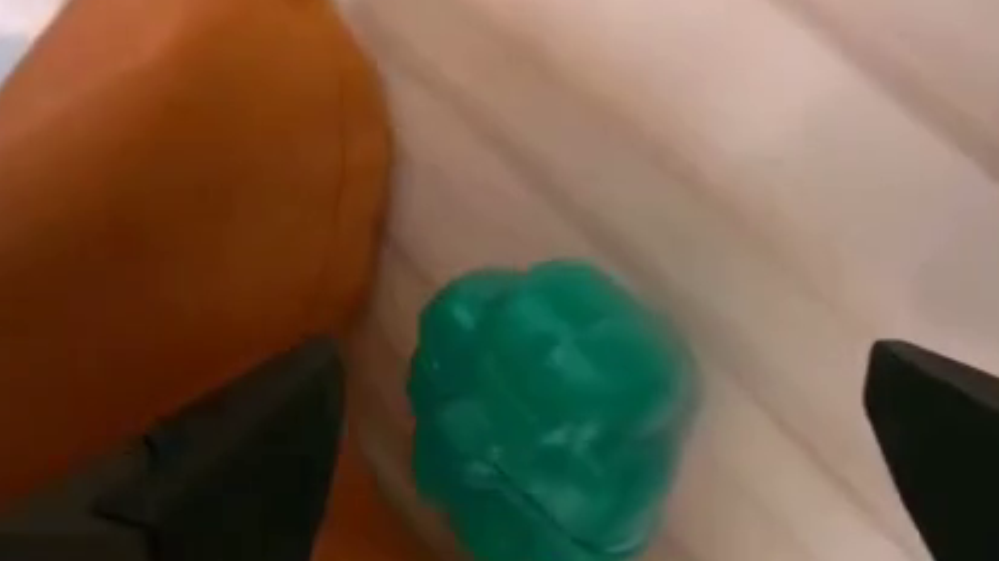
- the orange cloth seen at [76, 211] lateral offset from jaws (mm): left by 75
- Cam view up-or-down from the tool axis for the orange cloth seen at [76, 211]: up
- the orange cloth seen at [76, 211] along-axis offset from fingertips (mm): 8
